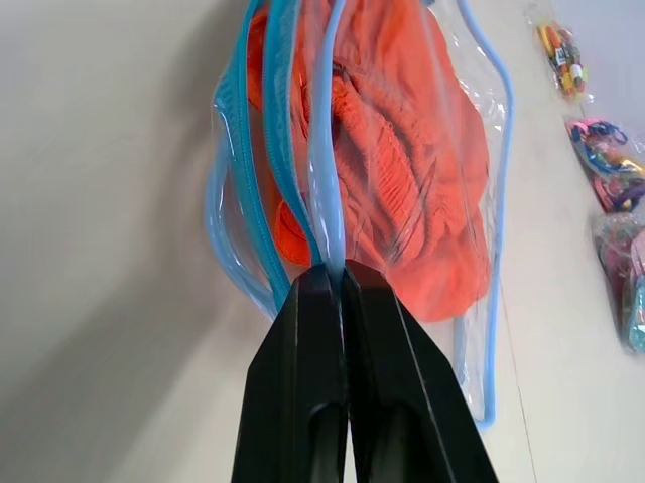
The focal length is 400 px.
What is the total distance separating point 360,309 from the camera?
0.073 m

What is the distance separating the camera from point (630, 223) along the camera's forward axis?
0.492 m

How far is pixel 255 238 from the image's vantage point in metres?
0.115

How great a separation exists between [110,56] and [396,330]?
0.135m

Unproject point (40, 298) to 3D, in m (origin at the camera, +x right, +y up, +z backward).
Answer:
(-0.072, -0.015, -0.104)

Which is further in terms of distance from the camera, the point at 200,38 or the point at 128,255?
the point at 200,38

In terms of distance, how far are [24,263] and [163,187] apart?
4.6 centimetres

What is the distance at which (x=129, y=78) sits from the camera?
0.138 m

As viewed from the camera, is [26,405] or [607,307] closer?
[26,405]

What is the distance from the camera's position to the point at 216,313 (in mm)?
133

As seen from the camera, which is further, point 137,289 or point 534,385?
point 534,385

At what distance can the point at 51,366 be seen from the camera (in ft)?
0.331

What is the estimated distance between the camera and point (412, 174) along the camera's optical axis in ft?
0.520

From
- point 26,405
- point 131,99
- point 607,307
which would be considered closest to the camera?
point 26,405

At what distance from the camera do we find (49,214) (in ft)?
0.363

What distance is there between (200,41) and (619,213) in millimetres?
583

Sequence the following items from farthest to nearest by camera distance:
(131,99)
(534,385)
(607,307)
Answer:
(607,307) → (534,385) → (131,99)

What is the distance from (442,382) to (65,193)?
113mm

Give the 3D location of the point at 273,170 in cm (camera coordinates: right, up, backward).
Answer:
(-1.1, 1.9, -10.6)

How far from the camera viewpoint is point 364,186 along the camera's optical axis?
0.141 metres

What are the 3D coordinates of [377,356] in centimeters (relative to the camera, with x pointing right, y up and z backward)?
(1.0, -1.9, -6.4)

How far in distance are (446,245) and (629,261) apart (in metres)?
0.424

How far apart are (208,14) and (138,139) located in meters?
0.074
